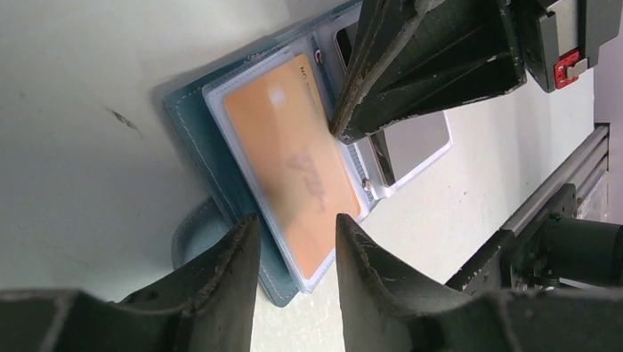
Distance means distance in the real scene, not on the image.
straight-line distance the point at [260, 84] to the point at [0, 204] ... 9 centimetres
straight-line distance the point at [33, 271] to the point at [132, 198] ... 3 centimetres
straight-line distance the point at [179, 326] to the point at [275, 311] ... 14 centimetres
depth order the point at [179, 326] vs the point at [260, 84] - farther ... the point at [260, 84]
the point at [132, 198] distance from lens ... 13 centimetres
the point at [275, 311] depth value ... 18 centimetres
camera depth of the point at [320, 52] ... 17 centimetres
